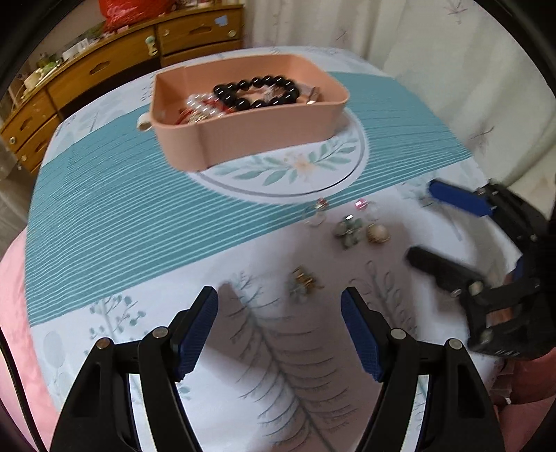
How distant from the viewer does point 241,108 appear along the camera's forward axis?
15.9 cm

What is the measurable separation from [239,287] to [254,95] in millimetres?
211

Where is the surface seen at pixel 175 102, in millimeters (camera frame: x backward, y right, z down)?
(-195, -119, -158)

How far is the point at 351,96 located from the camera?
0.238 m

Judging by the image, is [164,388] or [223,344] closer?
[164,388]

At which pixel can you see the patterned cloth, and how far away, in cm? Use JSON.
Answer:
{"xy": [104, 223], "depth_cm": 13.6}

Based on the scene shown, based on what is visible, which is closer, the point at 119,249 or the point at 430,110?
the point at 119,249

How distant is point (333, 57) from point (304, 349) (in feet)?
1.569

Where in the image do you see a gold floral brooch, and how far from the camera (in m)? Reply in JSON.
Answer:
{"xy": [303, 281], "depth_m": 0.136}

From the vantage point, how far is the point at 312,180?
0.551ft

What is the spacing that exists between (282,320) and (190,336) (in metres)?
0.064

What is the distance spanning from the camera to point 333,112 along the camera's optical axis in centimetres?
15.7

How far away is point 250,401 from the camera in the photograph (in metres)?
0.102

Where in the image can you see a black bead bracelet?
(257,92)

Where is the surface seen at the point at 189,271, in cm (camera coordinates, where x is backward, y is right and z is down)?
(-13.1, -5.7, 2.3)

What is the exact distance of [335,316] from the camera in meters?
0.128

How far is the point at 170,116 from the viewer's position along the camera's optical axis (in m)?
0.183

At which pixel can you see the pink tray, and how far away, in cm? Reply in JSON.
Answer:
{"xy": [264, 125], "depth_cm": 14.8}

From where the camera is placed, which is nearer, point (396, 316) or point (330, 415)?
point (330, 415)

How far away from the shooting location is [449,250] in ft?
0.515

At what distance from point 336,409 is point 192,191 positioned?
0.188m

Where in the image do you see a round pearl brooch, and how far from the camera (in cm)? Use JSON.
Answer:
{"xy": [377, 233], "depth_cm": 15.3}
